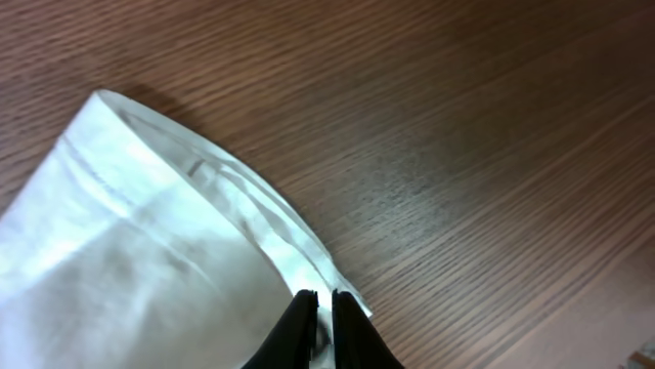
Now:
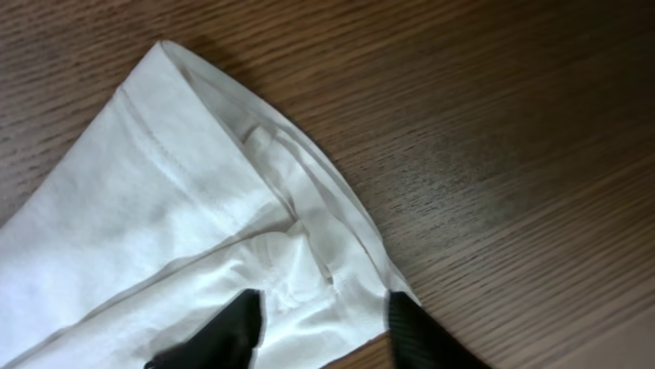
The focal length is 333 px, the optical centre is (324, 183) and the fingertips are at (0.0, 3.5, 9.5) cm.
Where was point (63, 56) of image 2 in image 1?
[2, 112]
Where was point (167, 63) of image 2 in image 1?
[106, 109]
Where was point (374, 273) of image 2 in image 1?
[324, 287]
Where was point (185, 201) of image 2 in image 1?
[139, 234]
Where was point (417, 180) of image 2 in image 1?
[357, 199]
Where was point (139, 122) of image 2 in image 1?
[83, 165]
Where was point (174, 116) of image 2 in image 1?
[117, 156]
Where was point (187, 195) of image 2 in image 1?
[140, 228]
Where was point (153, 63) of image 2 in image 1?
[91, 110]
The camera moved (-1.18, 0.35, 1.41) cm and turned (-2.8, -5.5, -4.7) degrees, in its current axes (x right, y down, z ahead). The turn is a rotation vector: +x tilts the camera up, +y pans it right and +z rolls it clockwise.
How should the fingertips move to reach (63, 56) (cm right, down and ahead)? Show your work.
Match in image 1: (2, 112)
Lens distortion: small
Corrected for the turn = (2, 112) rotated by (2.8, 5.5, 4.7) degrees = (62, 78)
Disparity in y = 78 - 56 = 22 px
Pixels from centre = 78 - 183 = -105 px
Depth = (focal length · move down - pixels from centre · move ahead) / disparity = (333 · 0.35 - (-105) · 1.41) / 22 = (116.55 - (-148.05)) / 22 = 264.6 / 22 = 12.0 cm
Right of the camera = (x - centre x) · depth / focal length = (63 - 324) · 12.0 / 333 = -9.4 cm
Down from the camera = (y - centre y) · depth / focal length = (56 - 183) · 12.0 / 333 = -4.6 cm
From the fingertips = (right, down, depth) - fingertips = (-9.4, -4.6, 12.0) - (0.0, 3.5, 9.5) = (-9.4, -8.1, 2.5) cm
Between the fingers? no
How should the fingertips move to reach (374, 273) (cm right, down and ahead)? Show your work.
Match in image 1: (324, 287)
Lens distortion: small
Corrected for the turn = (324, 287) rotated by (2.8, 5.5, 4.7) degrees = (348, 271)
Disparity in x = 348 - 374 = -26 px
Pixels from centre = 348 - 324 = 24 px
Depth = (focal length · move right - pixels from centre · move ahead) / disparity = (333 · (-1.18) - 24 · 1.41) / (-26) = (-392.94 - 33.84) / (-26) = -426.78 / (-26) = 16.4 cm
Right of the camera = (x - centre x) · depth / focal length = (374 - 324) · 16.4 / 333 = 2.5 cm
Down from the camera = (y - centre y) · depth / focal length = (273 - 183) · 16.4 / 333 = 4.4 cm
From the fingertips = (right, down, depth) - fingertips = (2.5, 4.4, 16.4) - (0.0, 3.5, 9.5) = (2.5, 0.9, 6.9) cm
Between the fingers? no
